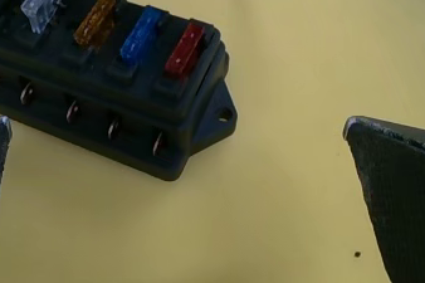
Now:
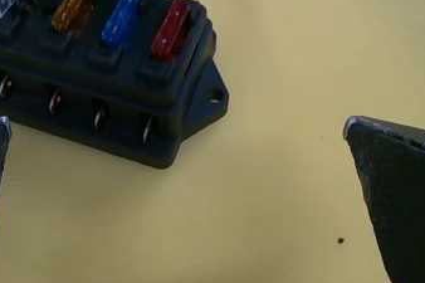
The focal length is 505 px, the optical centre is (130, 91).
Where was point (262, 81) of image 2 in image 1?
[270, 99]
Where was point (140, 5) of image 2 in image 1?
[157, 26]
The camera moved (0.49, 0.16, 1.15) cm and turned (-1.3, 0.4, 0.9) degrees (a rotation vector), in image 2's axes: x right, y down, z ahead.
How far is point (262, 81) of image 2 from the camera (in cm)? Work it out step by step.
Same point in image 1: (270, 99)
Lens distortion: small
Corrected for the turn = (270, 99) rotated by (1.3, -0.4, -0.9) degrees = (266, 85)
Parallax in x = 266 - 262 = 4 px, too small to triangulate
Depth ≈ 17.2 cm
